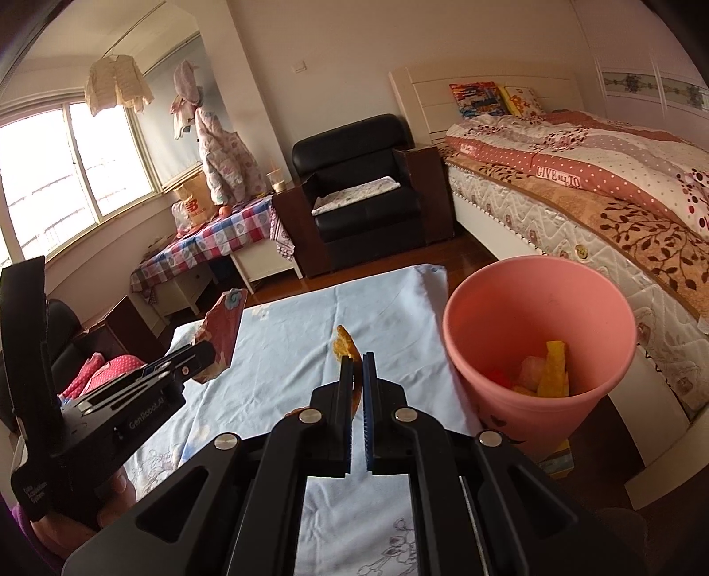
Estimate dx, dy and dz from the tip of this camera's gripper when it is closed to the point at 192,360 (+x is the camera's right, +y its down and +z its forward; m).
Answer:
(-0.112, 0.010, 0.028)

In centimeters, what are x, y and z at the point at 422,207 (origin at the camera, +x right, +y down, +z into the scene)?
(35.2, -44.8, 137.3)

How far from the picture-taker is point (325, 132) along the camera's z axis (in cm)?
171.3

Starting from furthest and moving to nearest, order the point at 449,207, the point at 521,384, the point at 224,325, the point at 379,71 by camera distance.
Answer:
the point at 379,71, the point at 449,207, the point at 521,384, the point at 224,325

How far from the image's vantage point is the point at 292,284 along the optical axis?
5.405 feet

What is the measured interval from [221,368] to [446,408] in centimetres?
19.4

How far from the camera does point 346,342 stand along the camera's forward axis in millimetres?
130

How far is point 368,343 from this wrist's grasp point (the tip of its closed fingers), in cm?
21.1

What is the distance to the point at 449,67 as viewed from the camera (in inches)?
54.29

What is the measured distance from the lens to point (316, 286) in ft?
5.031

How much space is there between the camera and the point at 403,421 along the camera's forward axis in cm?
7.7

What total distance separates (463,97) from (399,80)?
18.19 inches

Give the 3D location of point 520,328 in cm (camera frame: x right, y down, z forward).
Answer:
(24.6, 5.5, 35.2)

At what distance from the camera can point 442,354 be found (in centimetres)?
27.0

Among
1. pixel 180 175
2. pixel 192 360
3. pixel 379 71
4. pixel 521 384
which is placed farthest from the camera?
pixel 180 175

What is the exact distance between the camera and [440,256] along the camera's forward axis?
1386mm

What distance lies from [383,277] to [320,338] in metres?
0.138

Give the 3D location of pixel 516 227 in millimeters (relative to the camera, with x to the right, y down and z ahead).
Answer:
(536, -216, 783)

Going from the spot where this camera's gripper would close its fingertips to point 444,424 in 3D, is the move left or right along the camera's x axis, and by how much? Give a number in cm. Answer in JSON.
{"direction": "right", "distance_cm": 7.7}

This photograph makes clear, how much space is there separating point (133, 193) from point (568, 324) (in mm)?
2808

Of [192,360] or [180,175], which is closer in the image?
[192,360]

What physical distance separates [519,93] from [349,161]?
1.440 metres

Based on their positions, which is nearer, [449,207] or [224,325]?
[224,325]

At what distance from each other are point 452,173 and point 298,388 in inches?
51.67

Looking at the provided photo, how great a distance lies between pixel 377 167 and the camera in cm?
166.2

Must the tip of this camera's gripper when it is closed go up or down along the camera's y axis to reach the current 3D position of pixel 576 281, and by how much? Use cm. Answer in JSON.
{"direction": "up", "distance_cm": 5.0}

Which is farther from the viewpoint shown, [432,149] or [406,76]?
[406,76]
